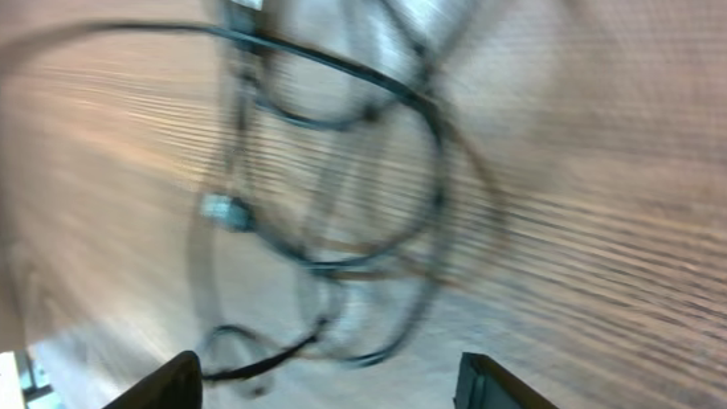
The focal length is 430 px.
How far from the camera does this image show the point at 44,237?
47.0 cm

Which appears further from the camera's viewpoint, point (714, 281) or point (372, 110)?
point (372, 110)

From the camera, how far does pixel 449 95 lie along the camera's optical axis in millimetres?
132

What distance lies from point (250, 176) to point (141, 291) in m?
0.179

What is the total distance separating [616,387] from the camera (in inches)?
4.60

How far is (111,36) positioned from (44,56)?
15.0cm

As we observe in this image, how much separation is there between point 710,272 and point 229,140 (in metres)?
0.184

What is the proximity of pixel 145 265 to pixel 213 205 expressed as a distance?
114 millimetres

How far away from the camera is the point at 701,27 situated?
0.311 feet

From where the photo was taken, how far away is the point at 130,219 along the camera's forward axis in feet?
0.985

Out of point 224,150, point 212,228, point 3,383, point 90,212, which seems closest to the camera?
point 224,150

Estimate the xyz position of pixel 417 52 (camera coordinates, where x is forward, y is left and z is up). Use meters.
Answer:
(0.136, -0.017, 0.047)

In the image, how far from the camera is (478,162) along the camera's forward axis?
0.130 meters

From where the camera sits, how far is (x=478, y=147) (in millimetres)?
129

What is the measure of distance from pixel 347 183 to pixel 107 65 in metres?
0.219

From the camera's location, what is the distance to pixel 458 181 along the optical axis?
135mm

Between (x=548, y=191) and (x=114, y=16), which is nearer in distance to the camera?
(x=548, y=191)

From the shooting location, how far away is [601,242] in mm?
113

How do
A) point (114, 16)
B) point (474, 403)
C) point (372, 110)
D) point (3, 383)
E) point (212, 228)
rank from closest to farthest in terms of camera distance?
point (474, 403) < point (372, 110) < point (212, 228) < point (114, 16) < point (3, 383)

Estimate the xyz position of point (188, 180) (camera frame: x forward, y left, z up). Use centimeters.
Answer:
(23.8, 9.9, 1.3)

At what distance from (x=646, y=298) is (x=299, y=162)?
125 millimetres

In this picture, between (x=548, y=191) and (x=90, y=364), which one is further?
(x=90, y=364)

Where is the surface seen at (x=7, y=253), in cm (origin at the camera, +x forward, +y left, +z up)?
(63.9, 56.6, -7.8)
